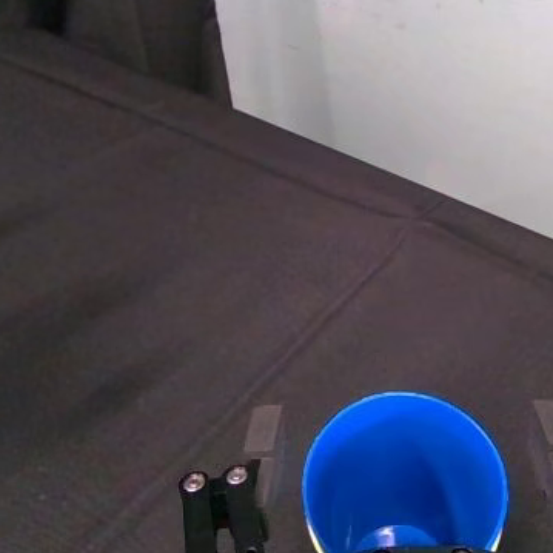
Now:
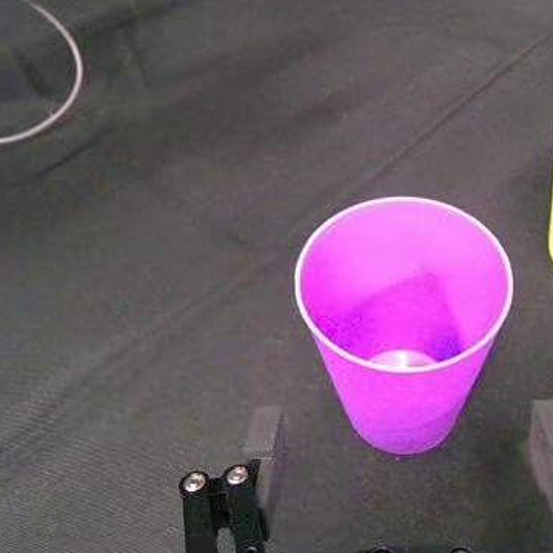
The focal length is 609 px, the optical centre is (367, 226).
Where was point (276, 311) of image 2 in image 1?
out of view
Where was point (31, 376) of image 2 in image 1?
out of view
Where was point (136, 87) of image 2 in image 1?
out of view
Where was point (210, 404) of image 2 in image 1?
out of view
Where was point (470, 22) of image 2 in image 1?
[299, 254]
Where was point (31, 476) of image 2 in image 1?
out of view
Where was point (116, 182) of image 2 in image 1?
out of view
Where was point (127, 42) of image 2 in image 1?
out of view
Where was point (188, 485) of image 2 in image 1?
on the gripper
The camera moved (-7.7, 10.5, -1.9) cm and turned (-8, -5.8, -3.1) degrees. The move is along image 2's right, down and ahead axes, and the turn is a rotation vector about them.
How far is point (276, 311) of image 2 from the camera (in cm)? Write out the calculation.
Match in image 1: out of view, so can't triangulate
Depth ~ 27.1 cm
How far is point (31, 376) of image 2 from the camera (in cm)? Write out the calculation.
Match in image 1: out of view, so can't triangulate
Depth ~ 25.3 cm
